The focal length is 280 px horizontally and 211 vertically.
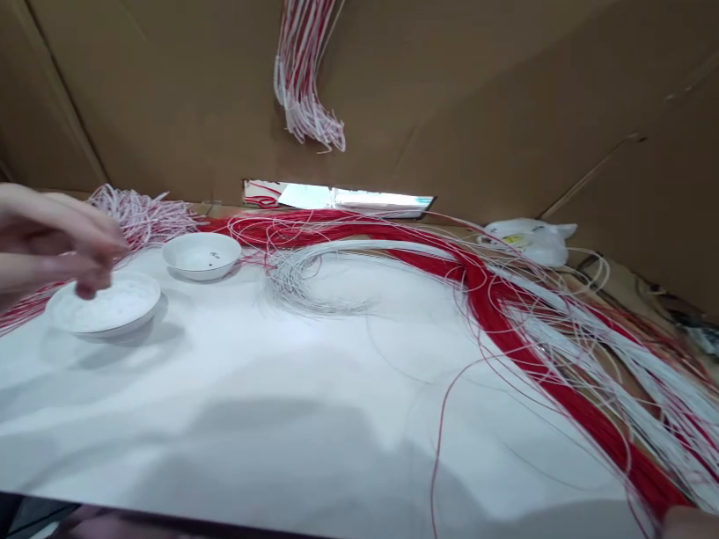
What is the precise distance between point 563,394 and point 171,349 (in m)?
0.453

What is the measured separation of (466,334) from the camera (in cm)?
43.2

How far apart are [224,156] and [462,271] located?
0.510 meters

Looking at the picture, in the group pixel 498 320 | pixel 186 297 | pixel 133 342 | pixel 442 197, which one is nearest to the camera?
pixel 133 342

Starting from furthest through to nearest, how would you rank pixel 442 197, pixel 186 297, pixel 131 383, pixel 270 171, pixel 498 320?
pixel 442 197 → pixel 270 171 → pixel 498 320 → pixel 186 297 → pixel 131 383

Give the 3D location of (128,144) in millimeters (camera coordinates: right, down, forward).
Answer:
(-419, -312, 423)

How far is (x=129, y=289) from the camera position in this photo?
0.292 meters

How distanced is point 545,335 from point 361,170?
45.4cm

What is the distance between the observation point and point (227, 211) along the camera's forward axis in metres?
0.549

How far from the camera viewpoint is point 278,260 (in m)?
0.443

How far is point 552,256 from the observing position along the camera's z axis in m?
0.619

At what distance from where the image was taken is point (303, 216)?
0.581 m

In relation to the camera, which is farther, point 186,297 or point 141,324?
point 186,297

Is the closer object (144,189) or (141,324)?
(141,324)

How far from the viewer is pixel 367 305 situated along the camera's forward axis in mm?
423

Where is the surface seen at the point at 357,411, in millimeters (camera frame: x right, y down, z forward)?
(-3, 192, 292)

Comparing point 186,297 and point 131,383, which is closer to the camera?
point 131,383

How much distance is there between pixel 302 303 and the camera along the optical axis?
38.8 cm

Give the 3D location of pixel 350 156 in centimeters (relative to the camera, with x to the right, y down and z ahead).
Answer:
(-2.1, -28.0, 54.0)

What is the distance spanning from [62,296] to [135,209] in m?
0.221

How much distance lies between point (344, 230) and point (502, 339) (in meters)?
0.344

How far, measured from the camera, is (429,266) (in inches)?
21.46

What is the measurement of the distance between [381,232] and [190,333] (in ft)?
1.440
